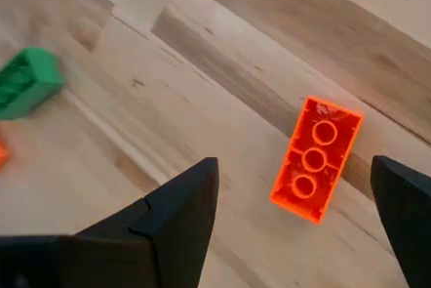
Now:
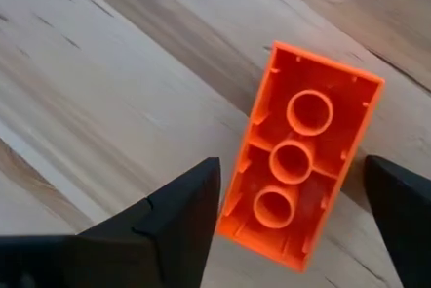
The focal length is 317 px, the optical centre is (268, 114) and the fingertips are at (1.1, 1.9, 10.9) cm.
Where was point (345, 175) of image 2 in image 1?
[342, 167]
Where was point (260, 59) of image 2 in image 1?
[297, 104]
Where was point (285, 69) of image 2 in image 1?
[312, 110]
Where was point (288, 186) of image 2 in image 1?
[312, 174]
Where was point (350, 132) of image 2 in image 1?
[345, 143]
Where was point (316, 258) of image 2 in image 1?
[326, 215]
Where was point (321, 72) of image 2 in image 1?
[330, 111]
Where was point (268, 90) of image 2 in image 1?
[302, 120]
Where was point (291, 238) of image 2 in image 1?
[313, 204]
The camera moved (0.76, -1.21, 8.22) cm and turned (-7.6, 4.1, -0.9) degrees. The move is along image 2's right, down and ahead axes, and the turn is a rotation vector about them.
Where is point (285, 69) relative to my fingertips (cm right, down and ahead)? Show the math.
Same point in image 1: (312, 110)
Lens distortion: small
With the camera's turn undone = (312, 110) rotated by (7.6, -4.1, 0.9) degrees = (290, 68)
Shift in x = 290 - 285 = 5 px, too small to triangulate
Estimated depth ≈ 9.1 cm
Right of the camera = (x - centre x) * depth / focal length = (285 - 268) * 9.1 / 317 = 0.5 cm
Down from the camera = (y - centre y) * depth / focal length = (69 - 114) * 9.1 / 317 = -1.3 cm
From the fingertips = (right, down, depth) - fingertips = (0.5, -1.3, 9.1) - (1.1, 1.9, 10.9) = (-0.6, -3.2, -1.8) cm
If I closed now, would that point be between the fingertips? no
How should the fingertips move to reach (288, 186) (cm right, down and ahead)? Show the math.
Same point in image 1: (312, 174)
Lens distortion: small
With the camera's turn undone = (312, 174) rotated by (7.6, -4.1, 0.9) degrees = (288, 131)
Shift in y = 131 - 186 = -55 px
Pixels from centre = 131 - 114 = 17 px
Depth = (focal length * move down - pixels from centre * move ahead) / shift = (317 * (-1.21) - 17 * 8.22) / (-55) = (-383.57 - 139.74) / (-55) = -523.31 / (-55) = 9.5 cm
Right of the camera = (x - centre x) * depth / focal length = (288 - 268) * 9.5 / 317 = 0.6 cm
Down from the camera = (y - centre y) * depth / focal length = (186 - 114) * 9.5 / 317 = 2.2 cm
From the fingertips = (right, down, depth) - fingertips = (0.6, 2.2, 9.5) - (1.1, 1.9, 10.9) = (-0.5, 0.3, -1.4) cm
If I closed now, would that point be between the fingertips? yes
